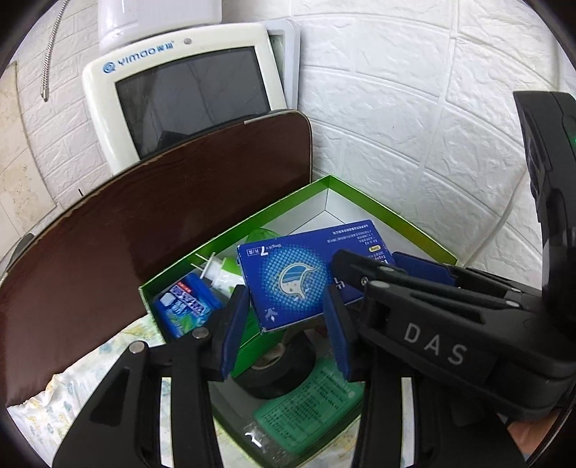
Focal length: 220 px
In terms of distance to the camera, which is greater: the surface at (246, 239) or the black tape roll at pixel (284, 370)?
I think the surface at (246, 239).

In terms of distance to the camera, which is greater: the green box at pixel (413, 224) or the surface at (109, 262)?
I think the green box at pixel (413, 224).

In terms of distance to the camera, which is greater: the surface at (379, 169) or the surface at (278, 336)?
I think the surface at (379, 169).

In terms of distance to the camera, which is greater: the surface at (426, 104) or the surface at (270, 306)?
I think the surface at (426, 104).

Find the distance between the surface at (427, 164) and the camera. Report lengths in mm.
186mm or so.

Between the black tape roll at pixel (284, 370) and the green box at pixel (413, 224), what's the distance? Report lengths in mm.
It's about 214mm.

